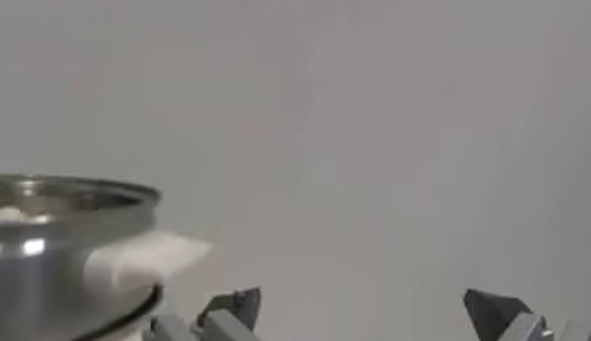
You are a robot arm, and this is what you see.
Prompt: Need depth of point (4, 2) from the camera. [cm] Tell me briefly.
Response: Maybe 61cm.

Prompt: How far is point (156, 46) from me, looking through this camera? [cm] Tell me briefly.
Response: Somewhere near 60cm.

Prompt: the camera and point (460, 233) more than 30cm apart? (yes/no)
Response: yes

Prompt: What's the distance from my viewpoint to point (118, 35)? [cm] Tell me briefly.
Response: 60cm, roughly.

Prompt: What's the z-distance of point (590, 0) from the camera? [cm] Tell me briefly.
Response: Around 50cm.

